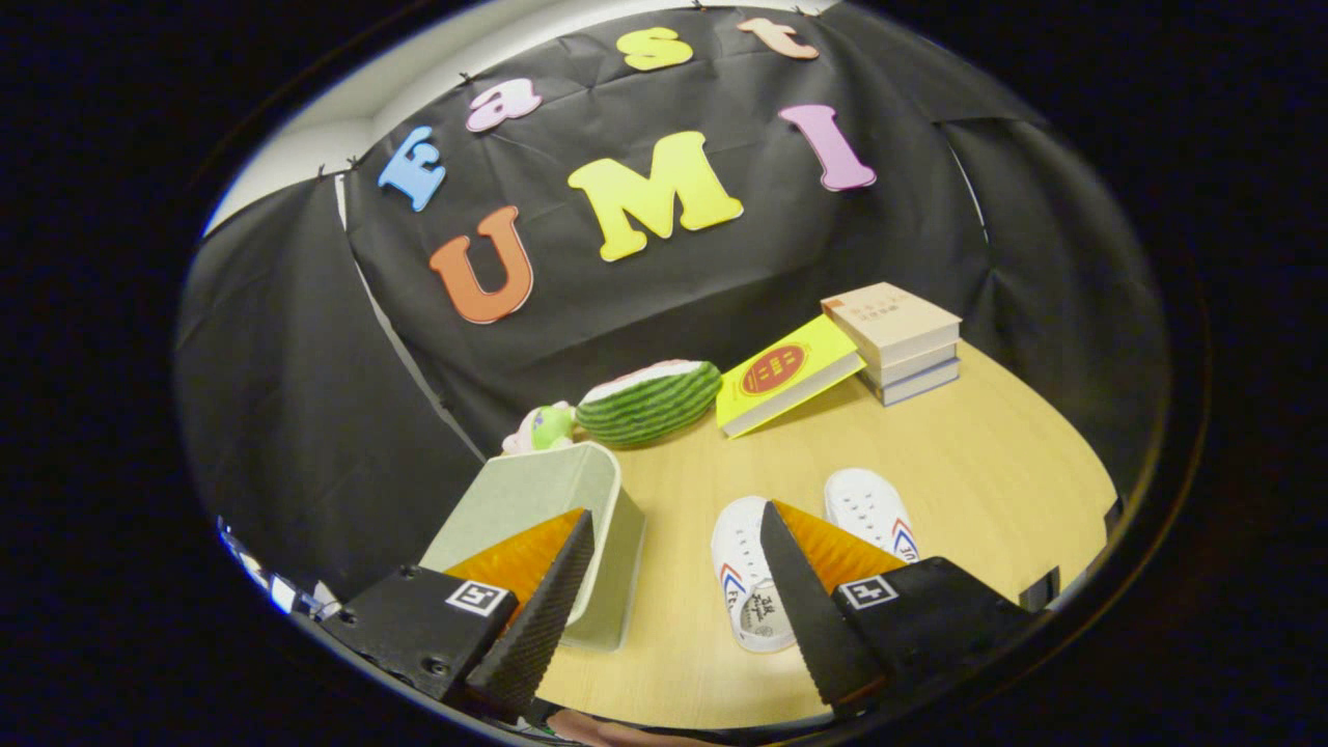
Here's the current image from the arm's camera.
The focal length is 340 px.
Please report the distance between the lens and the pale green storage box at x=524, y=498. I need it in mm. Approx. 488 millimeters.
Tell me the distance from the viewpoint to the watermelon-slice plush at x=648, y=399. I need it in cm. Approx. 59.1 centimeters.
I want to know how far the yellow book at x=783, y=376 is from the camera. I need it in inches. Approx. 22.2 inches.
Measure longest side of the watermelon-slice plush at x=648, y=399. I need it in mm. Approx. 288 millimeters.
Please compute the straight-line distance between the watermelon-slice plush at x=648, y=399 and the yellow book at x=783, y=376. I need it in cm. Approx. 24.3 centimeters.
